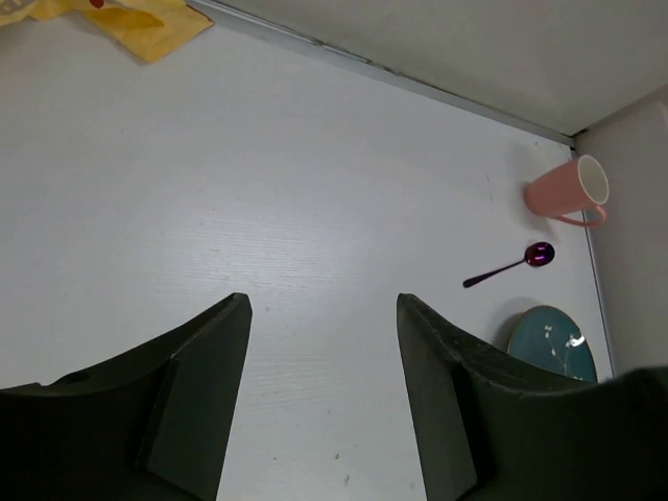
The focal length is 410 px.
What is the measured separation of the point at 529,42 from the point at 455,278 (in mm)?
355

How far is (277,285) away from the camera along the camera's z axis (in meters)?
0.44

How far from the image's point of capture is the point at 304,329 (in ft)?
1.46

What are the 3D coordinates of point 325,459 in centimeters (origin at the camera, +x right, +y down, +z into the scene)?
(-1.2, 21.3, 42.6)

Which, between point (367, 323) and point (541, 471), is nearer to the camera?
point (541, 471)

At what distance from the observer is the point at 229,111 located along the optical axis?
0.46 meters

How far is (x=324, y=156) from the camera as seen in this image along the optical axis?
50.9 cm

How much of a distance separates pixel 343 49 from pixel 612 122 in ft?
1.94

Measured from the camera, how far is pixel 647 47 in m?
0.61

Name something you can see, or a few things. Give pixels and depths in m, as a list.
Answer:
- plate (547,339): 0.636 m
- pink cup (565,193): 0.642 m
- purple spoon (510,266): 0.644 m

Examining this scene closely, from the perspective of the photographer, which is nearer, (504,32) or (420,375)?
(420,375)

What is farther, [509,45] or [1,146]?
[509,45]

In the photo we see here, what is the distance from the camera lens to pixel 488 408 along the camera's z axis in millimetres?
60

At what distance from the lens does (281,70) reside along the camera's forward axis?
19.99 inches

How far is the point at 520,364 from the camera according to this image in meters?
0.08

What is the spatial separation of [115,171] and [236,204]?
0.12m

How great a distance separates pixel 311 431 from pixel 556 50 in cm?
62.8

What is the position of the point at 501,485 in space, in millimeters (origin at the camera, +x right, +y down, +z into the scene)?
(26, 36, 64)
